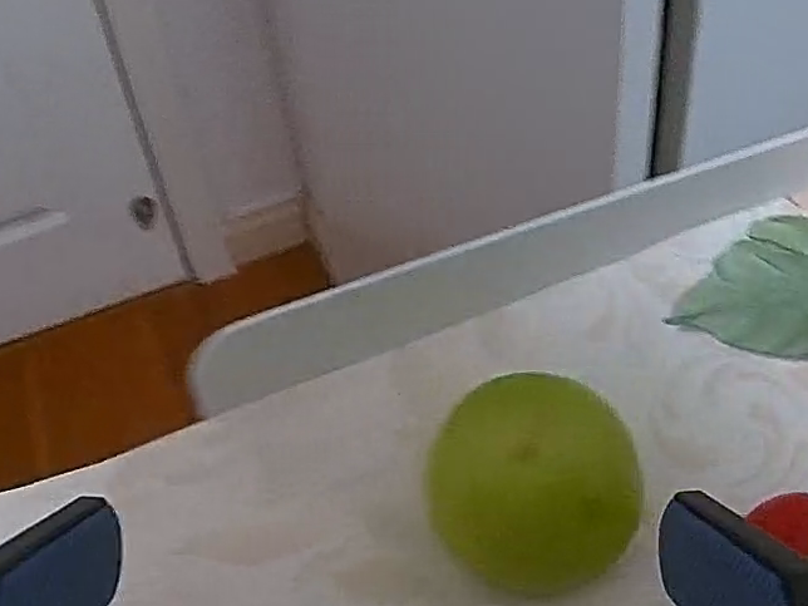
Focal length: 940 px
sensor-to-green fruit distance	197 mm.
grip width for the green fruit	53 mm.
